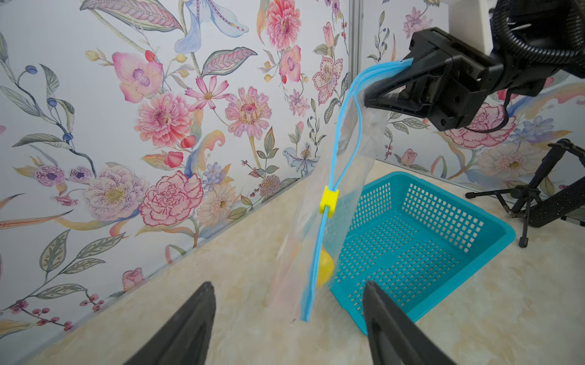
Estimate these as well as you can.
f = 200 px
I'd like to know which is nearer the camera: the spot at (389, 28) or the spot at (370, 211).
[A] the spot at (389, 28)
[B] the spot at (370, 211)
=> B
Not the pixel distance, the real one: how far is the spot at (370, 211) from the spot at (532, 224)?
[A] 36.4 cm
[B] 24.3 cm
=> A
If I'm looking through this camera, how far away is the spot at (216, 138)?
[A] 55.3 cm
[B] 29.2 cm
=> A
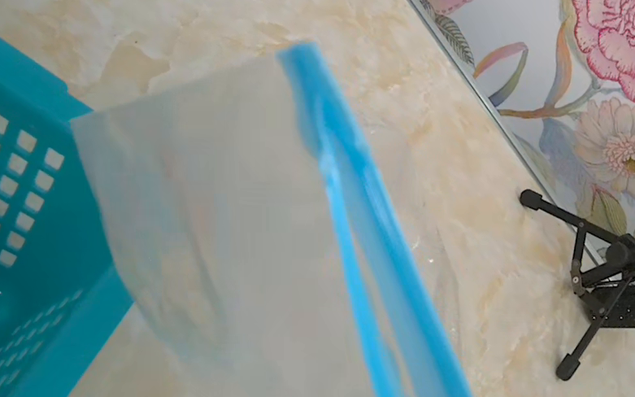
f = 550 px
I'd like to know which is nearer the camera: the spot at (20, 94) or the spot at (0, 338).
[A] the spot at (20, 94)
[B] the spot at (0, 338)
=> A
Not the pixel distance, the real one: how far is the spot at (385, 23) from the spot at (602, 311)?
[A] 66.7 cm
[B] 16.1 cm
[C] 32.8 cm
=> C
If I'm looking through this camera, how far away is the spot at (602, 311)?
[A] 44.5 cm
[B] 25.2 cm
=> A
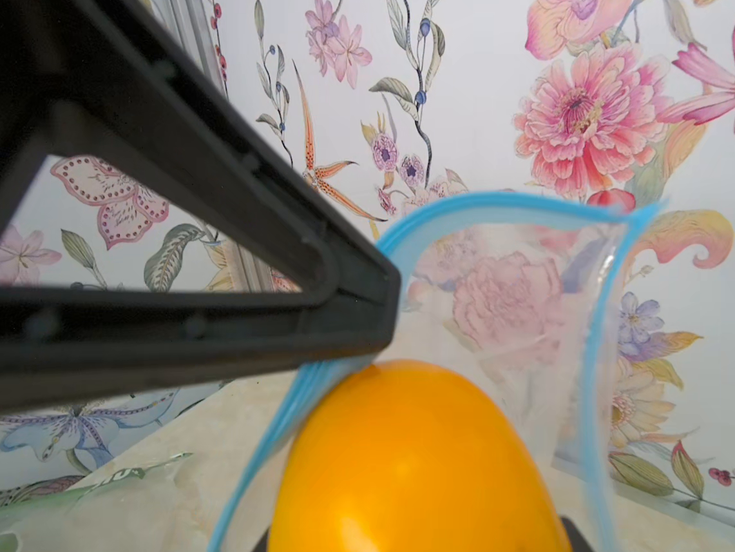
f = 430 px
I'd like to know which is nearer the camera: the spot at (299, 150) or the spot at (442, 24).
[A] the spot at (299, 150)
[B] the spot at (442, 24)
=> B
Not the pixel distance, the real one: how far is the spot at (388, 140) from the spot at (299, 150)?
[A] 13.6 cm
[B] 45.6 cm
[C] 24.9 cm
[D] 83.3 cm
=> A
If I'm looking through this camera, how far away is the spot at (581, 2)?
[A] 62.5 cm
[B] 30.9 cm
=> B
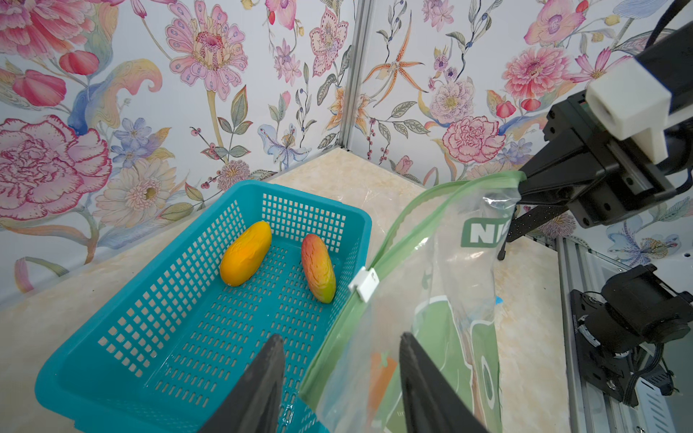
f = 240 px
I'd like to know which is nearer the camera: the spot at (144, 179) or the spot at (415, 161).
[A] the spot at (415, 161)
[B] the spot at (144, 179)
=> B
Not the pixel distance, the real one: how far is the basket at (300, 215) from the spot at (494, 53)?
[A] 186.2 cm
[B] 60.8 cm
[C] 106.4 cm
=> B
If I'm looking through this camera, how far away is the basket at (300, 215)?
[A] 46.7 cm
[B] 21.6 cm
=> A
